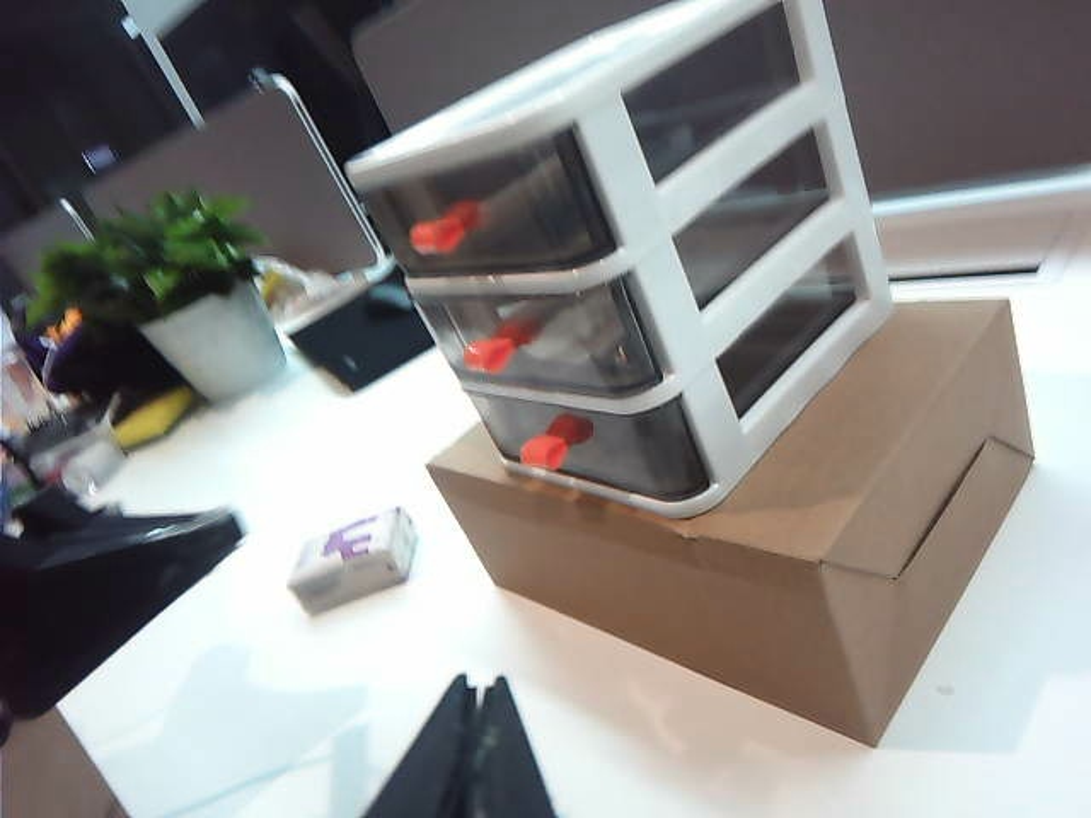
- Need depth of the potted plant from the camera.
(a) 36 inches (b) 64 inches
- a
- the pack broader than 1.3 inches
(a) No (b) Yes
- b
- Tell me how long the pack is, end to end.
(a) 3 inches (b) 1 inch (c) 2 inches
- a
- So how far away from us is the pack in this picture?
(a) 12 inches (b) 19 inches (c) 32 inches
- b
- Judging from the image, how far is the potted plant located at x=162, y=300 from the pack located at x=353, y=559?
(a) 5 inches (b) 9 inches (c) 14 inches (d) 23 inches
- d
